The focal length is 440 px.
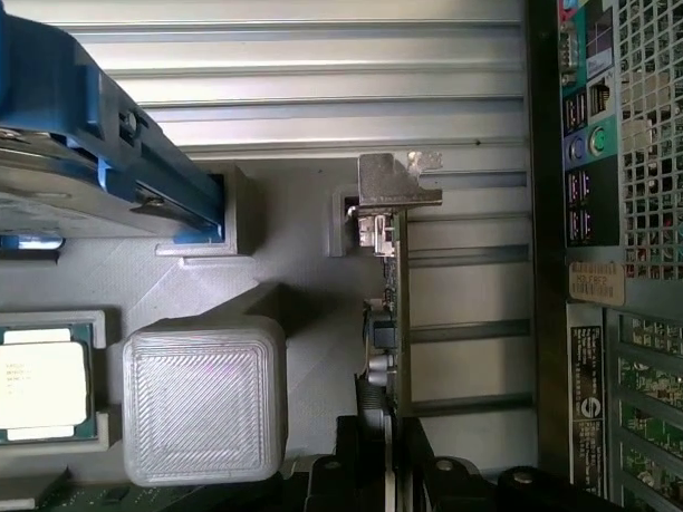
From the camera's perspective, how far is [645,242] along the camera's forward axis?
6.41 inches

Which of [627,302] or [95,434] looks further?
[95,434]

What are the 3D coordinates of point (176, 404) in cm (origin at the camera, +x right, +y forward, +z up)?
(-2.9, 7.7, -2.6)

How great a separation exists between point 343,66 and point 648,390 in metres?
0.225

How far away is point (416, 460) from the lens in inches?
4.37

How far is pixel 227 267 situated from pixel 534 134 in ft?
0.541

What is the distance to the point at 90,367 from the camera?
0.199m

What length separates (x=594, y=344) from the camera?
0.215 m

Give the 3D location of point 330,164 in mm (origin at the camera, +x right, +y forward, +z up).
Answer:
(-5, 223, 46)

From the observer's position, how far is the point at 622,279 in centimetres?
17.6

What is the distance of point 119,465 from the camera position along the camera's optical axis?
0.687 feet

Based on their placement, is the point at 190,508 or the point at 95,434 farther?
the point at 95,434

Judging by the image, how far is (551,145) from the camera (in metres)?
0.214

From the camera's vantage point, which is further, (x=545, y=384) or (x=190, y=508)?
(x=545, y=384)

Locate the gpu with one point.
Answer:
(395, 312)

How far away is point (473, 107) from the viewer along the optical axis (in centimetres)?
23.2

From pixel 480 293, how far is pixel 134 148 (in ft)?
0.610

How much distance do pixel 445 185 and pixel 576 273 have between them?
0.077 meters
